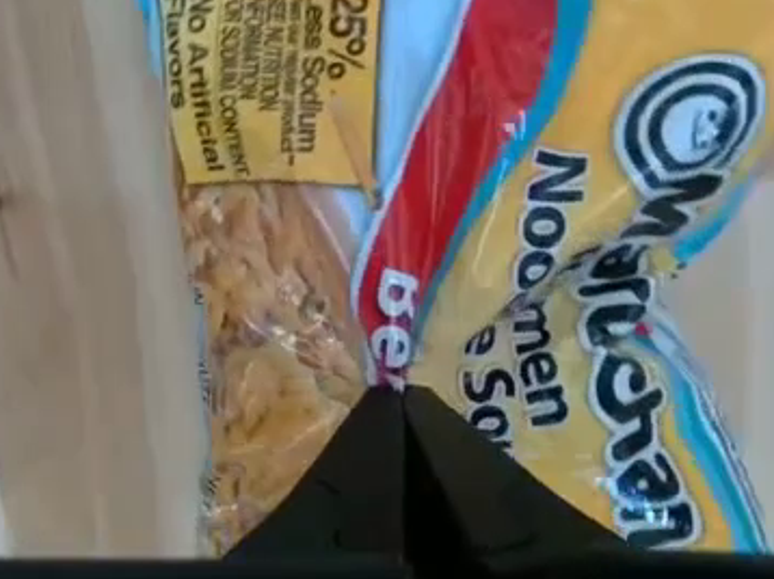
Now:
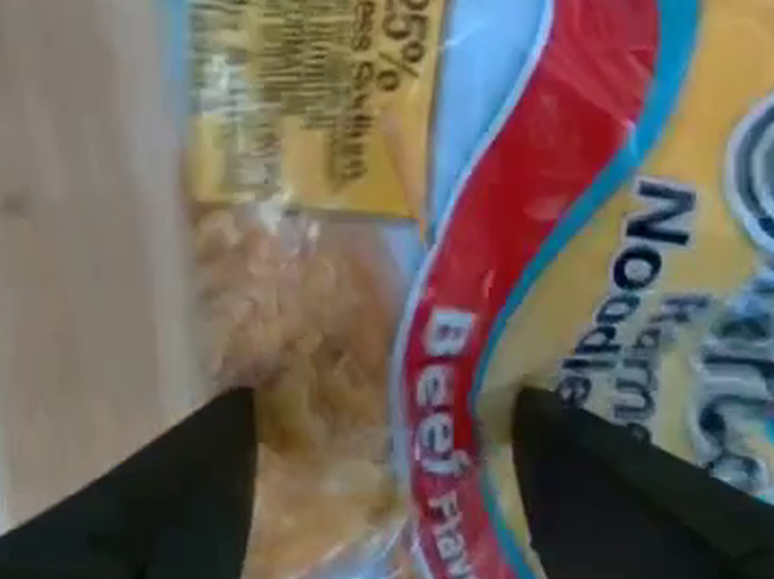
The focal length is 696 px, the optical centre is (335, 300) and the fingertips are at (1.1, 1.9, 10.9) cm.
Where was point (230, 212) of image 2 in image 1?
[214, 191]
